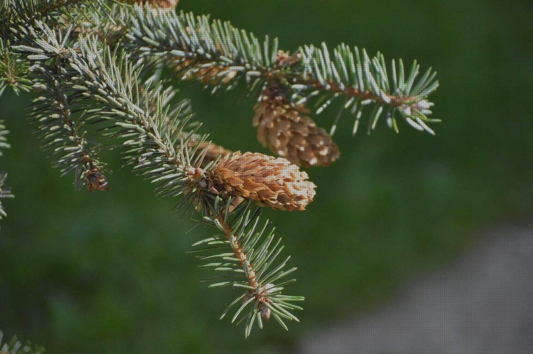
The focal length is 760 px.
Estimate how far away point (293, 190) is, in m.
0.419
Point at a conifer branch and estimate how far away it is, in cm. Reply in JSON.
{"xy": [272, 64], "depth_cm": 49.1}
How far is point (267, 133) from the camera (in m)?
0.500
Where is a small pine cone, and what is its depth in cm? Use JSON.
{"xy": [264, 180], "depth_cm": 41.3}
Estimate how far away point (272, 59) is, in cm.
49.4
